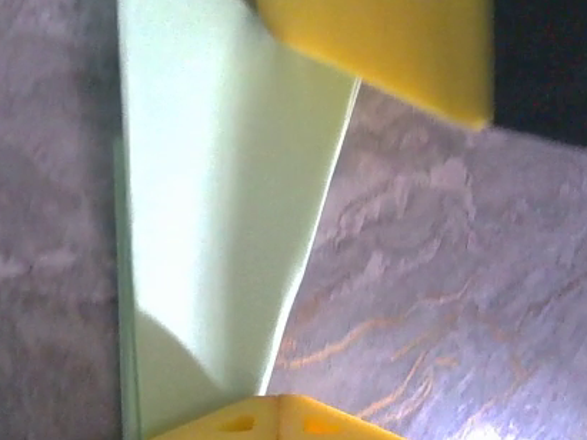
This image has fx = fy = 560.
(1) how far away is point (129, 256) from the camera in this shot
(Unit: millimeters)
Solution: 75 millimeters, roughly.
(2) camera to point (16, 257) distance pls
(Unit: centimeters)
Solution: 6.7 centimeters or so.
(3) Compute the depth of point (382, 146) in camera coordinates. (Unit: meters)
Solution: Somewhere near 0.106 meters.
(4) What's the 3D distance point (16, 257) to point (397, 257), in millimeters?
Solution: It comes to 71 millimeters.
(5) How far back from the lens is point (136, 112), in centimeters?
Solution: Close to 7.3 centimeters.
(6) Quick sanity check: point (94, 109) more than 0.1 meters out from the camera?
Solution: no
